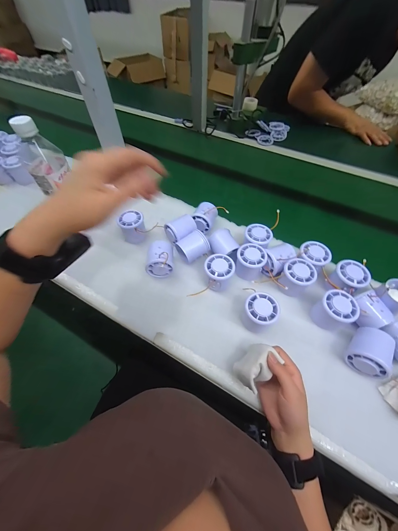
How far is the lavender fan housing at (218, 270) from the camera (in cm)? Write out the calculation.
Endpoints: (219, 254), (219, 291)
Real span ~ 7.4 cm
Span in pixels = 291 - 254 = 37 px
Focal length ~ 210 px
Distance = focal length * real span / span in pixels = 210 * 7.4 / 37 = 42.0 cm
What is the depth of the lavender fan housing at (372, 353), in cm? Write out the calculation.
Endpoints: (370, 327), (370, 376)
Real span ~ 7.9 cm
Span in pixels = 376 - 327 = 49 px
Distance = focal length * real span / span in pixels = 210 * 7.9 / 49 = 33.9 cm
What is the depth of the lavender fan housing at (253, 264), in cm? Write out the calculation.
Endpoints: (250, 243), (250, 281)
Real span ~ 7.6 cm
Span in pixels = 281 - 243 = 38 px
Distance = focal length * real span / span in pixels = 210 * 7.6 / 38 = 42.0 cm
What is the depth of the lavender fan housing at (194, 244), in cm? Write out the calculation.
Endpoints: (179, 255), (207, 238)
Real span ~ 6.9 cm
Span in pixels = sqrt((207 - 179)**2 + (255 - 238)**2) = 33 px
Distance = focal length * real span / span in pixels = 210 * 6.9 / 33 = 43.9 cm
